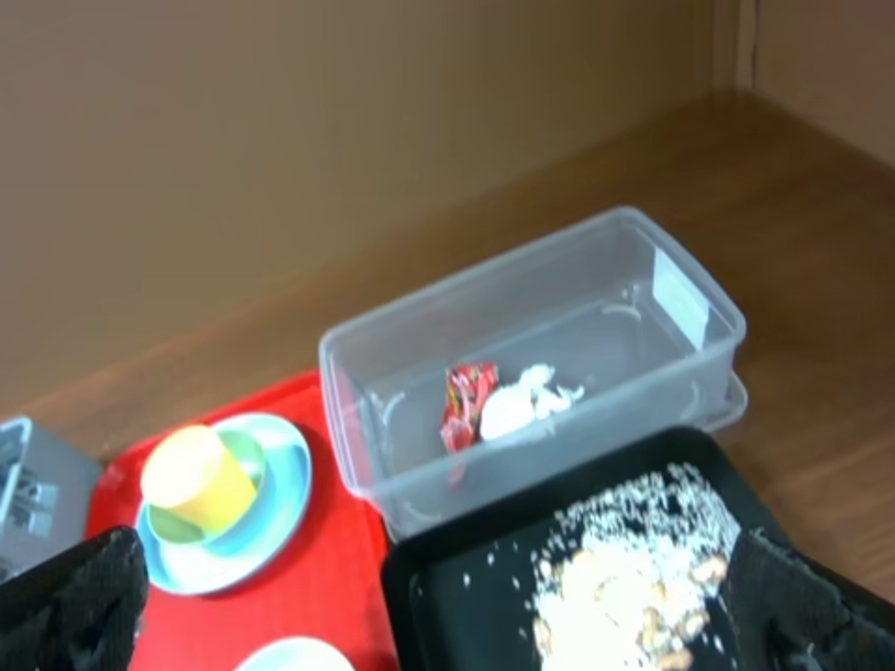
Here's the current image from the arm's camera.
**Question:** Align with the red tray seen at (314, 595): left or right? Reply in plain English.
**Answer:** Left!

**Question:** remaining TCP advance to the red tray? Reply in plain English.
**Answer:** Still 28.7 centimetres.

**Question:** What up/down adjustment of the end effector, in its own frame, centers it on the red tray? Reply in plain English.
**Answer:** 32.7 centimetres down relative to the gripper axis.

